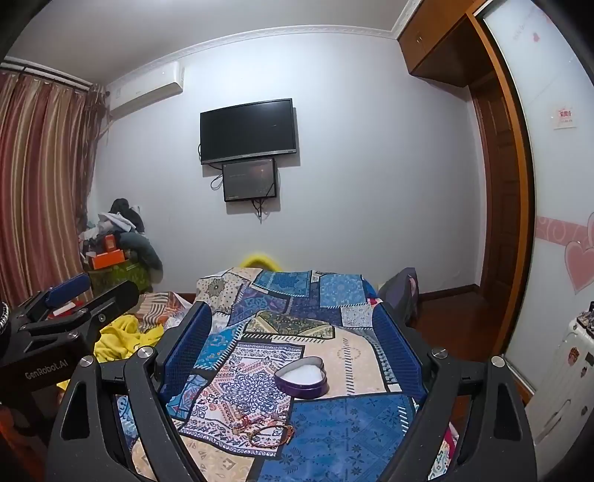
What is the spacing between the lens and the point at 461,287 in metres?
1.74

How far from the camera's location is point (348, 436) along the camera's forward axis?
231 millimetres

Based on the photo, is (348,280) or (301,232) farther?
(301,232)

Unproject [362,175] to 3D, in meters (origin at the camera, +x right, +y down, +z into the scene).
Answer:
(0.547, -0.519, 1.595)

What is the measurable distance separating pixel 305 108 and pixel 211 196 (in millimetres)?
995

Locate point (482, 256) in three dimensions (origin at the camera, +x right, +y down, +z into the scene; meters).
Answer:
(1.843, 0.111, 1.611)

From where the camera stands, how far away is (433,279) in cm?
173.2

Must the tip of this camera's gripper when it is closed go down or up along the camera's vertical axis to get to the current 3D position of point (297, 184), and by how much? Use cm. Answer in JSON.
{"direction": "up", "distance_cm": 47.9}

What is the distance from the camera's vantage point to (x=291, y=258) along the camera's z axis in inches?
68.78

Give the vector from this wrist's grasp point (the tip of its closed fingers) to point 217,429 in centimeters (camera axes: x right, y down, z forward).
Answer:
(-11.0, 24.4, 12.1)

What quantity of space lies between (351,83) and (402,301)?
1.71 metres

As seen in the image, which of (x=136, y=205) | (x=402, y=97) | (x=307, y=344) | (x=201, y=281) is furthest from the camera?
(x=136, y=205)

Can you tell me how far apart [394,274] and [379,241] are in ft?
1.05

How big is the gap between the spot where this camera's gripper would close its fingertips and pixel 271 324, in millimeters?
504

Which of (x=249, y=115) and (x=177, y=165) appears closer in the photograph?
(x=249, y=115)

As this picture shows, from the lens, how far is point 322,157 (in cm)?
158.7

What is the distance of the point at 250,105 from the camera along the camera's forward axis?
1467mm

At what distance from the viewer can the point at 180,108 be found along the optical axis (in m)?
1.55

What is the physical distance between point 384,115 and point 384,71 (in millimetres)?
468

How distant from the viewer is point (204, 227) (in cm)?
173.4

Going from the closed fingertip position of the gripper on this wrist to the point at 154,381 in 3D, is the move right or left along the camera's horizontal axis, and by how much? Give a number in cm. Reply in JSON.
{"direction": "left", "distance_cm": 5.3}

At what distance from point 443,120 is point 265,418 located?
2.28 metres

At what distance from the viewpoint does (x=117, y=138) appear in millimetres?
1616

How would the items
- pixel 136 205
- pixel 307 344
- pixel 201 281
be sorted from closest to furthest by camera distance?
pixel 307 344
pixel 201 281
pixel 136 205

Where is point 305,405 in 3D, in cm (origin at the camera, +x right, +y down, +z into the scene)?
(2.8, 27.2, 32.0)

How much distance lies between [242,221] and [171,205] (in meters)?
0.64

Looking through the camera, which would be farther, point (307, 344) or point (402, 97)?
point (402, 97)
